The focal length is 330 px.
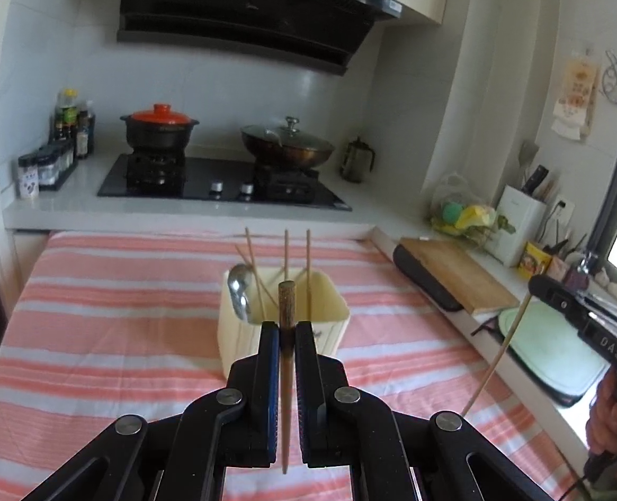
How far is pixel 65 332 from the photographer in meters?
0.393

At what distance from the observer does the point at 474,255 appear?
0.975m

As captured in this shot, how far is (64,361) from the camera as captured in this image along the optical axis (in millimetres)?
350

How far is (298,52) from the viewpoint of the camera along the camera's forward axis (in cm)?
107.5

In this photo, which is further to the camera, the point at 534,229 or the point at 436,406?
the point at 534,229

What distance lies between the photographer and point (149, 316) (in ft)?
1.600

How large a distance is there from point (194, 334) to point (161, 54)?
1046 millimetres

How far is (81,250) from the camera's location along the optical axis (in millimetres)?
580

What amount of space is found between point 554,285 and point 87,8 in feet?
4.743

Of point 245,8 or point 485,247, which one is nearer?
point 245,8

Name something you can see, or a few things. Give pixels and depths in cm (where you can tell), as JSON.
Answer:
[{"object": "wooden chopstick", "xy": [285, 374]}, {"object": "cream utensil holder", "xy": [240, 340], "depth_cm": 38.8}, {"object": "metal spoon", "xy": [239, 292]}, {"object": "pink-and-white striped cloth", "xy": [101, 321], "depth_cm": 44.1}]

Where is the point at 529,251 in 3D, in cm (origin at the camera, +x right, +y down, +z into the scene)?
(75.4, 0.3, 92.7)

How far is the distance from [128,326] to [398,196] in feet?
3.366

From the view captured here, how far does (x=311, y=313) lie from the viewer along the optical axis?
504 mm

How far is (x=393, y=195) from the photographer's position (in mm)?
1224

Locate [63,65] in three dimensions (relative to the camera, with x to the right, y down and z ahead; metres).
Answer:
(-0.839, -0.654, 0.763)

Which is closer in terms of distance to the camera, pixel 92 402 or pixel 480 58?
pixel 92 402

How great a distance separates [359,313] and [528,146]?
0.913 metres
